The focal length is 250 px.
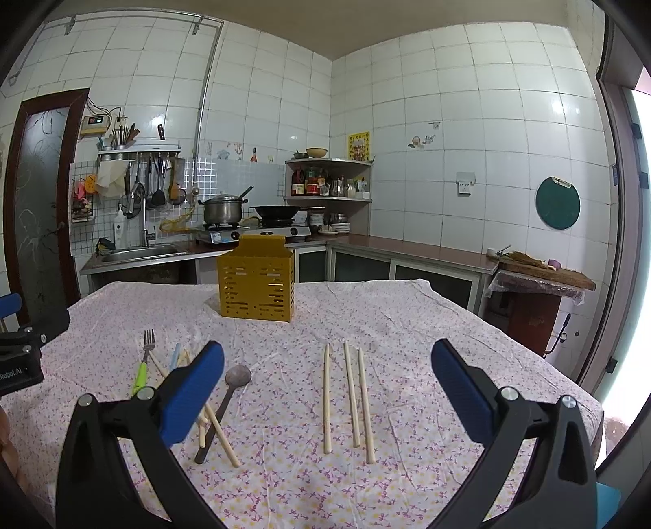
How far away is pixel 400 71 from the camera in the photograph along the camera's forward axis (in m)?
1.648

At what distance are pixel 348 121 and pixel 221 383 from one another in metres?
2.466

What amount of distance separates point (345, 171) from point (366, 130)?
449 mm

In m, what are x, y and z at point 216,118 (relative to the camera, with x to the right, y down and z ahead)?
(-0.831, -1.123, 1.521)

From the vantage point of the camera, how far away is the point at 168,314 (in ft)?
1.533

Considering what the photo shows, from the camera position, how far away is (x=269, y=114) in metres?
1.836

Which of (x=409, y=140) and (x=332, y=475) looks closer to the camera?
(x=332, y=475)

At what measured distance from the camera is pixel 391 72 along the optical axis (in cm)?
171.8

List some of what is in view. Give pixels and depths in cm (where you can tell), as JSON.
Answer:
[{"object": "dark metal spoon", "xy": [238, 377], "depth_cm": 30.3}, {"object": "wooden cutting board", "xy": [545, 272]}, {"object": "yellow slotted utensil holder", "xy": [256, 279], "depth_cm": 48.6}]

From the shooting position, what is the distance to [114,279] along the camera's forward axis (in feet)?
2.893

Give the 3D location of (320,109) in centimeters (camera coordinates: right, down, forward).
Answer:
(-6.0, -160.7, 219.9)

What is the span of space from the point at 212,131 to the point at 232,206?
2.376 feet

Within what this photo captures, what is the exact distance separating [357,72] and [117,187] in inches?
92.51

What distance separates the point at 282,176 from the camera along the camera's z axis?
2.077 meters

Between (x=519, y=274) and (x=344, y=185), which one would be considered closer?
(x=519, y=274)

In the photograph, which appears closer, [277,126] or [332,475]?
[332,475]

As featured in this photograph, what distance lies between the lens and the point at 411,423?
9.20 inches

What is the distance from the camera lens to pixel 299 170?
2079mm
